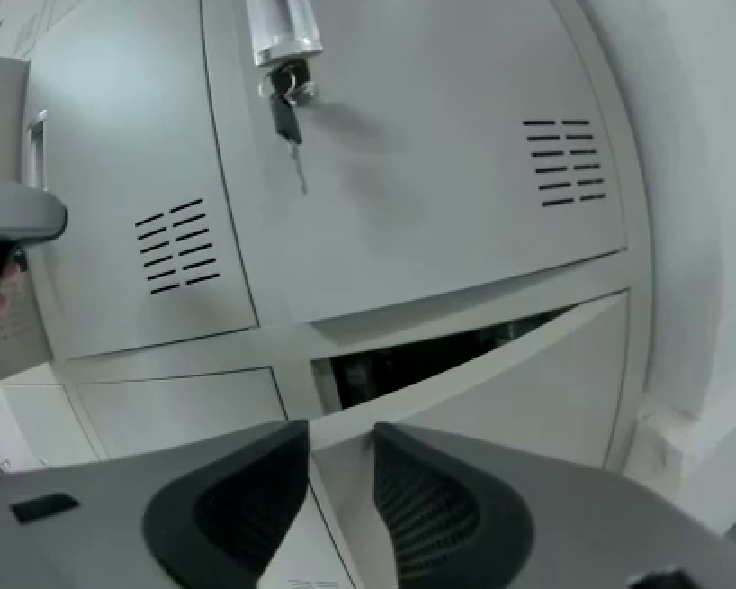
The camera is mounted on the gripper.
**Question:** If you measured from the camera, would the spot at pixel 202,159 or the closed doors @ 288,107 be closer?
**Answer:** the closed doors @ 288,107

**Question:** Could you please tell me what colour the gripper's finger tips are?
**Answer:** Black or dark grey

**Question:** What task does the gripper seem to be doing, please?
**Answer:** Opening or closing a locker door

**Question:** What's the camera depth reading for the spot at pixel 357,168?
**Answer:** 14.9 cm

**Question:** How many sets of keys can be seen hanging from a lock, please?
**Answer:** One

